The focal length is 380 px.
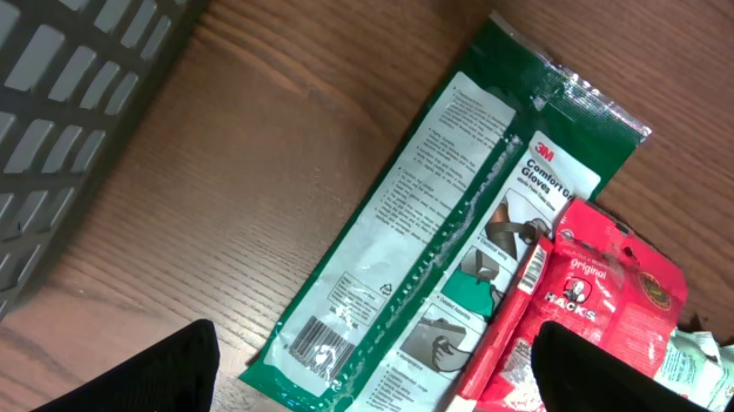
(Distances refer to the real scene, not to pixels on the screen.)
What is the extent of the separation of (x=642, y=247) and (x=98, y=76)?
352 millimetres

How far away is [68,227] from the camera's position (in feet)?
0.809

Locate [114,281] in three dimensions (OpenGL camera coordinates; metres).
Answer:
(-0.176, -0.052, -0.266)

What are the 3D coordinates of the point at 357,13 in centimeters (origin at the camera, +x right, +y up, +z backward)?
(-0.7, 13.6, -26.9)

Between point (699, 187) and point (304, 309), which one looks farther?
point (699, 187)

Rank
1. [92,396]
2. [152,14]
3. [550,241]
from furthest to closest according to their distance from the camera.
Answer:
[550,241] > [152,14] > [92,396]

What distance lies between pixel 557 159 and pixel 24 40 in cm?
28.3

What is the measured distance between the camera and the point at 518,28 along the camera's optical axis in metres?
0.276

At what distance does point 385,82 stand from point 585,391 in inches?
9.30

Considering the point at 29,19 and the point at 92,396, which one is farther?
the point at 29,19

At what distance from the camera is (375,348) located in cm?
25.9

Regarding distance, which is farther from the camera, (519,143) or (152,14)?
(519,143)

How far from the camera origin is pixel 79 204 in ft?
0.794

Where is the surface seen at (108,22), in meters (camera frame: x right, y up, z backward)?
(-0.113, 0.080, -0.167)

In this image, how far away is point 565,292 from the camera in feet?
0.818

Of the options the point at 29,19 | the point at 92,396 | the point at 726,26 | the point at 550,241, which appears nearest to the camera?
the point at 92,396

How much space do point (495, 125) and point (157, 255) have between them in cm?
25.1

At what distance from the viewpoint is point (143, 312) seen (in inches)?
10.55

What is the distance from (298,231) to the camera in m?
0.272

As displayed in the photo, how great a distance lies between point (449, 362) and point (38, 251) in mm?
265

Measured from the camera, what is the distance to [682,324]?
0.957ft

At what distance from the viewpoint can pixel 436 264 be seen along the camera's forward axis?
257 millimetres

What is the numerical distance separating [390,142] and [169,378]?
0.219 meters
